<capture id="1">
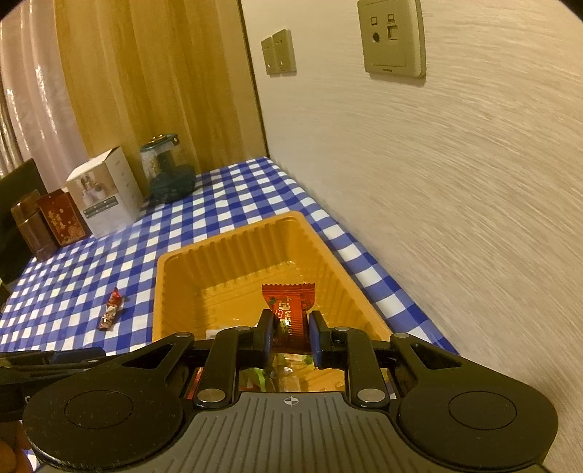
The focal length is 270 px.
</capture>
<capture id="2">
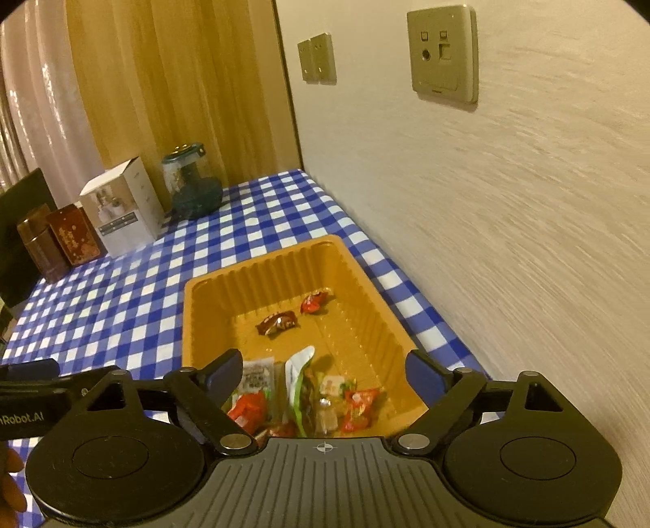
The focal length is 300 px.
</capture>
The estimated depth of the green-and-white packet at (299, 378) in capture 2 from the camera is 29.2 cm.
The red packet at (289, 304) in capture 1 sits 14.8 cm from the camera.
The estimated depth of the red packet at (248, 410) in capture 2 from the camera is 23.2 cm.
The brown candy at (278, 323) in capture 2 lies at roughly 37.6 cm from the camera.
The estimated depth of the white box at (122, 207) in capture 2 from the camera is 55.2 cm.
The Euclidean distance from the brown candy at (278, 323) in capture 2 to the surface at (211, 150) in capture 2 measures 54.7 cm.
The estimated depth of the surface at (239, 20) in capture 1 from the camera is 52.9 cm.
